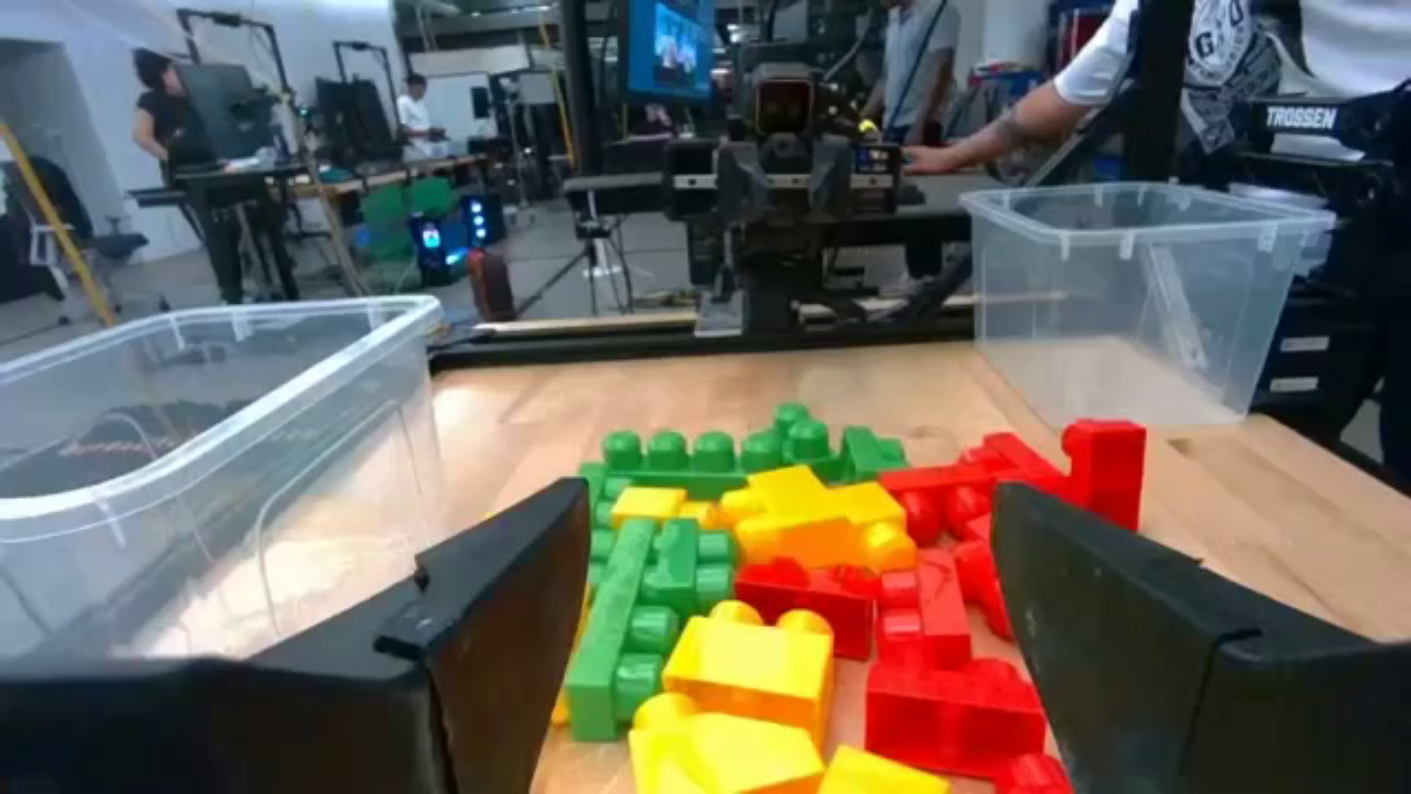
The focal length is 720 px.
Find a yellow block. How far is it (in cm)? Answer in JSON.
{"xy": [644, 503], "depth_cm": 41.4}
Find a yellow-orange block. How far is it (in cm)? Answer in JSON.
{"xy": [752, 669], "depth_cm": 28.3}
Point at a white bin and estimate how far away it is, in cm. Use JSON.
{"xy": [1134, 274], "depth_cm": 47.1}
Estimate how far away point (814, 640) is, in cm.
29.6
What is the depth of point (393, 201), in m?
4.821
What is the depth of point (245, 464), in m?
0.252
